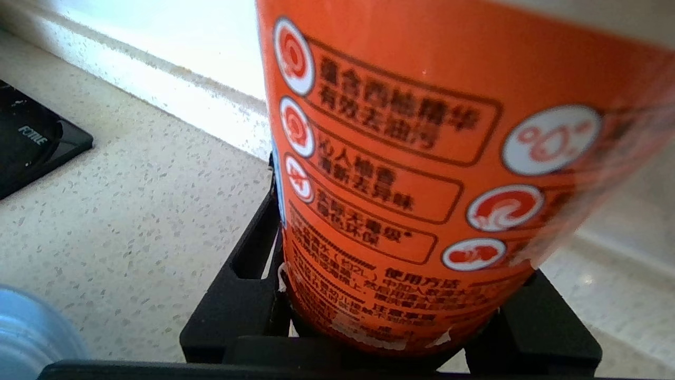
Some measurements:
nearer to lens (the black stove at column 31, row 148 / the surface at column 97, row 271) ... the surface at column 97, row 271
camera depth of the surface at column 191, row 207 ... 23.3 centimeters
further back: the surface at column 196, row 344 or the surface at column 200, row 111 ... the surface at column 200, row 111
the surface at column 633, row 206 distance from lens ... 15.8 centimeters
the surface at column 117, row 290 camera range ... 19.1 centimeters
